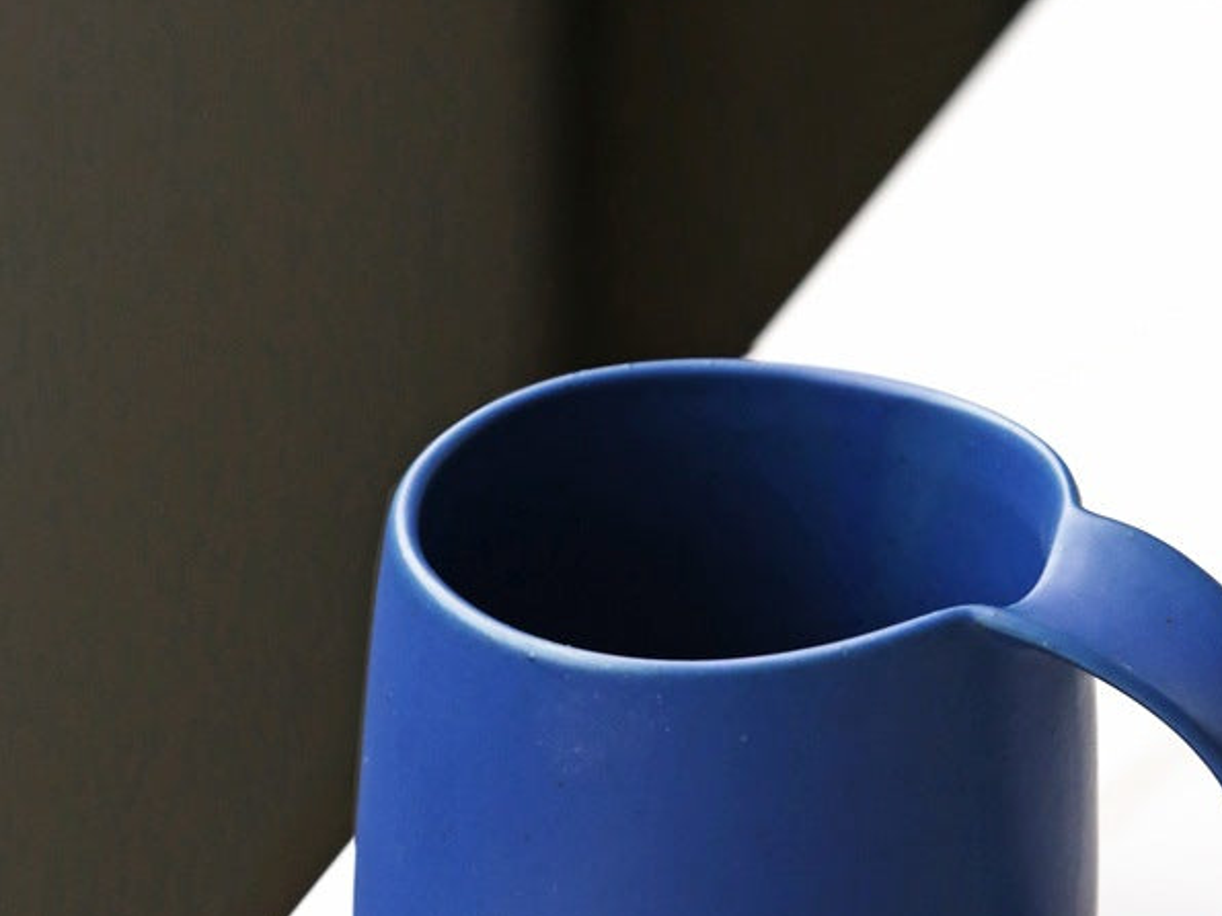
depth at the mug rim: 51.5 centimetres.
further back: the mug interior or the mug handle: The mug interior.
longest side of the mug rim: 8.5 centimetres.
camera range to the blue mug located at (765, 828): 45.7 centimetres.
